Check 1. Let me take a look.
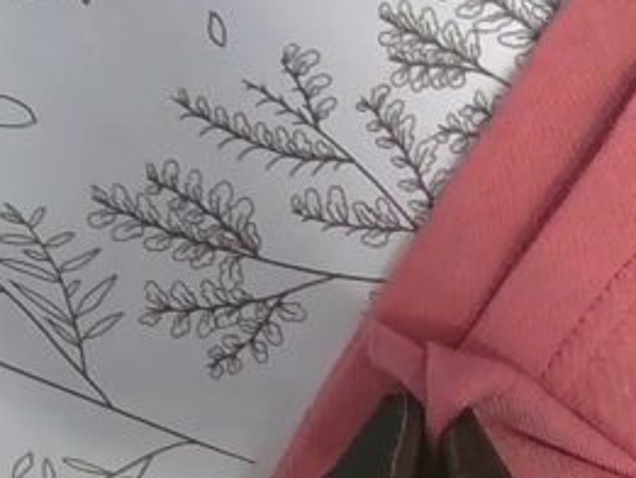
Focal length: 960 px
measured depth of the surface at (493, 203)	0.143 meters
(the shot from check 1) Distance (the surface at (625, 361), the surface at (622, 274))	0.015 meters
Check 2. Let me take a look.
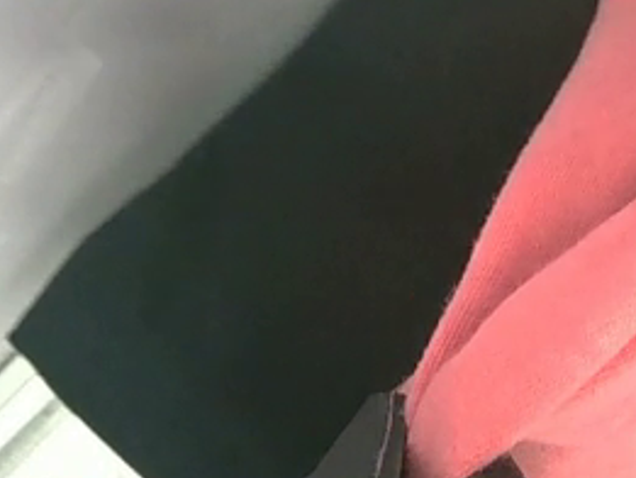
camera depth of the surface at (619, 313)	0.114 meters
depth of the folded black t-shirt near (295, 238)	0.303 meters
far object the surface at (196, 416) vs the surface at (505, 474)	the surface at (196, 416)
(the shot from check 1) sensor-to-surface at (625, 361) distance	0.150 meters
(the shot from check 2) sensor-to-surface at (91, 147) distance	0.294 meters
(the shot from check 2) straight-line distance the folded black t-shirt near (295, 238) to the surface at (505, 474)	0.201 meters
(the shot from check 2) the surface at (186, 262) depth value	0.308 meters
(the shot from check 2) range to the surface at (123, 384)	0.308 meters
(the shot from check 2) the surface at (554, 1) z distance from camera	0.295 meters
